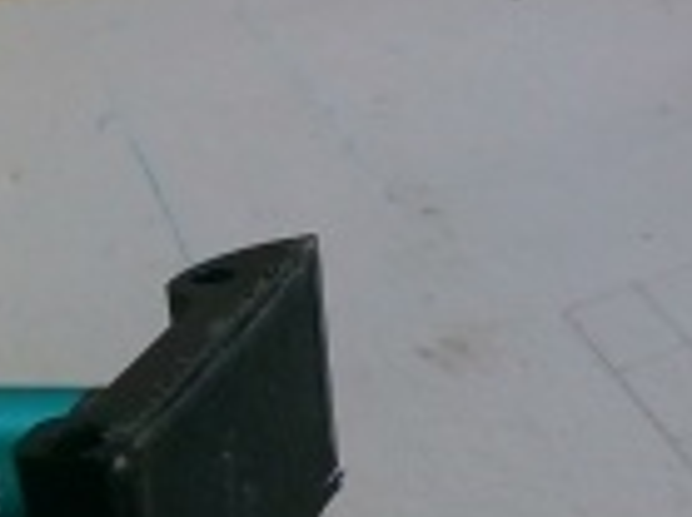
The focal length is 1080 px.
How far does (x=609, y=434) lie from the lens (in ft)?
0.707

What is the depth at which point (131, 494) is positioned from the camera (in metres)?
0.071

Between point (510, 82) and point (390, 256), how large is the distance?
0.314ft

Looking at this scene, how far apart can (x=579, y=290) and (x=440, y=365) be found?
40 mm

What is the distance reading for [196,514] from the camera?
7.8cm

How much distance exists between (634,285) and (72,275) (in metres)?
0.138

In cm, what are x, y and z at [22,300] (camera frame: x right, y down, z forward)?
(-7.4, 1.0, 28.4)

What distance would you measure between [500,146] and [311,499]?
225mm

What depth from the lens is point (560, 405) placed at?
22.5cm

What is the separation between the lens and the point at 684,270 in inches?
10.01

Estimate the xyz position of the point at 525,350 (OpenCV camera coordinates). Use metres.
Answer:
(0.040, 0.021, 0.241)

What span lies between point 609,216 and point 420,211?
0.050m

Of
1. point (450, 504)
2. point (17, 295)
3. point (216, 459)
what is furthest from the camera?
point (17, 295)

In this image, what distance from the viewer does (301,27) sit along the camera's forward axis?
0.392 meters

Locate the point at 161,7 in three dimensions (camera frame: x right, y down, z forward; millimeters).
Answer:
(-64, -92, 420)

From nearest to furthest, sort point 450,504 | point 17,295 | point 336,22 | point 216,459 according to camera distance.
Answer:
point 216,459
point 450,504
point 17,295
point 336,22

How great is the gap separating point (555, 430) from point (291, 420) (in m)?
0.135

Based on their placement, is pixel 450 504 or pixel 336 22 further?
pixel 336 22

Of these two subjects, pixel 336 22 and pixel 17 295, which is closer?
pixel 17 295

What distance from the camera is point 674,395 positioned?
222mm

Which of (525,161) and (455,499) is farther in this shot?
(525,161)

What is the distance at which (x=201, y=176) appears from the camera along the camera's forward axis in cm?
32.0

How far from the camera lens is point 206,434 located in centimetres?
8.0
